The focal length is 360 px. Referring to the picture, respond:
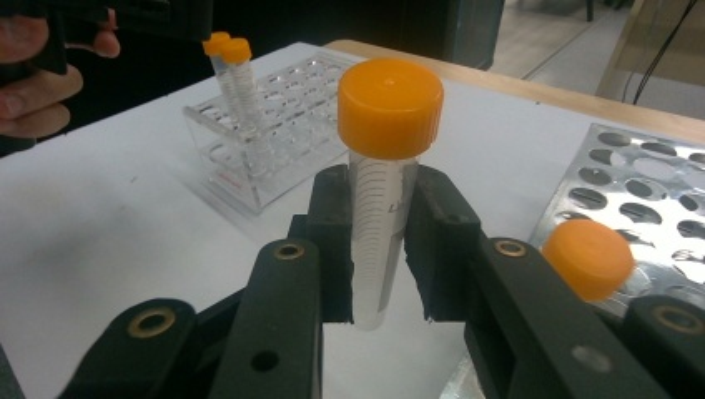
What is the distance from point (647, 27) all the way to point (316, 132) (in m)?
1.42

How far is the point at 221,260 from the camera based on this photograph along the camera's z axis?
0.874 ft

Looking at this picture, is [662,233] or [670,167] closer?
[662,233]

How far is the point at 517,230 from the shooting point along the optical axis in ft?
0.90

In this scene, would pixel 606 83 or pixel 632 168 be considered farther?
pixel 606 83

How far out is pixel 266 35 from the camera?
1.03 metres

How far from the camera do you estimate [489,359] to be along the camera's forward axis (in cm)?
7.1

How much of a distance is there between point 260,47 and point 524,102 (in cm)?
81.7

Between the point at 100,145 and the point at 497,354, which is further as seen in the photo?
the point at 100,145

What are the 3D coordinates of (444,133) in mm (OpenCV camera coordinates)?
(97, -69, 379)

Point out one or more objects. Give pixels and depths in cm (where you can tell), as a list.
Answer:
- clear plastic tube (378,225)
- perforated metal rack (657,178): 19.8 cm
- clear rack (275,107)

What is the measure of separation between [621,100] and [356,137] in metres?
1.69

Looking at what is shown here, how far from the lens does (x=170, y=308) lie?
0.06m

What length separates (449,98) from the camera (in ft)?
1.43

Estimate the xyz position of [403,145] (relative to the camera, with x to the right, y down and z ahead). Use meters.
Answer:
(0.010, -0.010, 0.068)

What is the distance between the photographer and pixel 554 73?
212.6cm

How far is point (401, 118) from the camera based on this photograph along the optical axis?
63 mm

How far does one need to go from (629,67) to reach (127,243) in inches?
63.71
